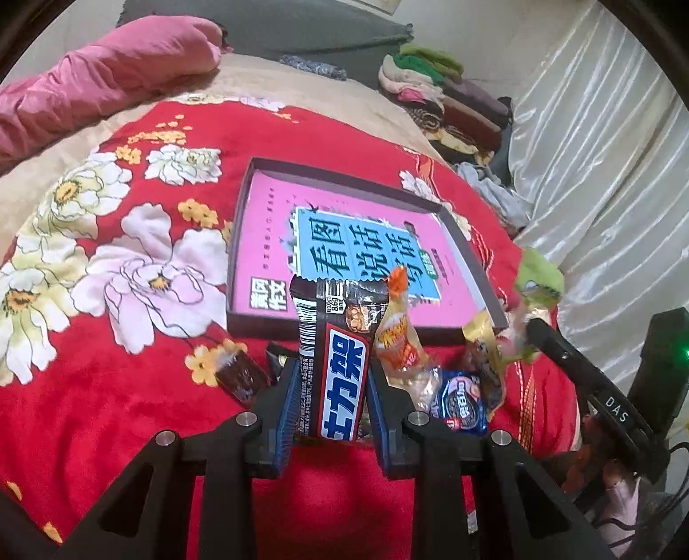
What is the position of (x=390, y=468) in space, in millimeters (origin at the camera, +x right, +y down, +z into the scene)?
(13, 49, 59)

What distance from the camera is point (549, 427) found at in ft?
0.837

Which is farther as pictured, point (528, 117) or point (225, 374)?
point (528, 117)

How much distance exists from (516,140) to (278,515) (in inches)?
83.80

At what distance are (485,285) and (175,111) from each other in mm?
598

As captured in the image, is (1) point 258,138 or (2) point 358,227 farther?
(1) point 258,138

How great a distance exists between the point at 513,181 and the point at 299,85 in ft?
4.872

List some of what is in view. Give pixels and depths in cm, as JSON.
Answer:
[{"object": "box", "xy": [468, 258], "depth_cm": 36.3}, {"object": "red blanket", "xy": [119, 392], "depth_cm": 12.6}, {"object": "choc bar", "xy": [337, 370], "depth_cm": 10.1}]

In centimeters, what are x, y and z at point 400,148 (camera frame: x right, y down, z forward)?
(14.8, -34.9, 65.5)

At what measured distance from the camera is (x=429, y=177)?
0.599 m

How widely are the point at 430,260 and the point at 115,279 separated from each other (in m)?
0.353

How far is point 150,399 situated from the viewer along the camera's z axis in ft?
0.426

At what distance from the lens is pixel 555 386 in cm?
31.0

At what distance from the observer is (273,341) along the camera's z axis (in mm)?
193

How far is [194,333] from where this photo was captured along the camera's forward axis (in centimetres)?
16.5

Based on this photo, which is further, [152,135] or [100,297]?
[152,135]

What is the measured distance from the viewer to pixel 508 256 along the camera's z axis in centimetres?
44.8

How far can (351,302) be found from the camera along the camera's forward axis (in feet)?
0.352
